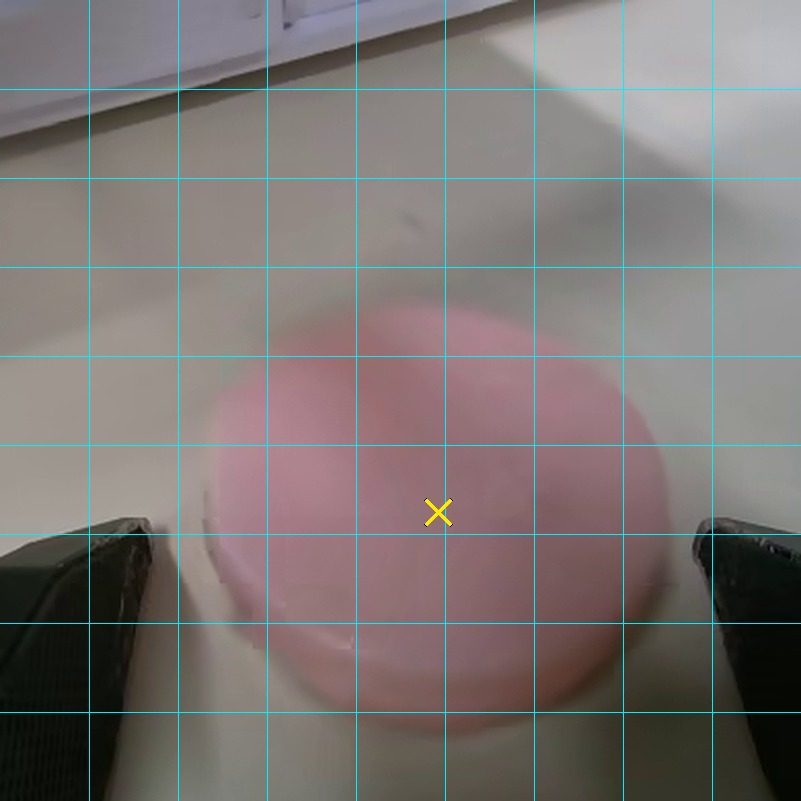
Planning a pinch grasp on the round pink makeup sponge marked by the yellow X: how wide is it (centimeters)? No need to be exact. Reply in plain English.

It measures about 5 centimetres.

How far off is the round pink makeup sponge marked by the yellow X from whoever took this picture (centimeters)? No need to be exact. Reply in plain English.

The depth is 9 centimetres.

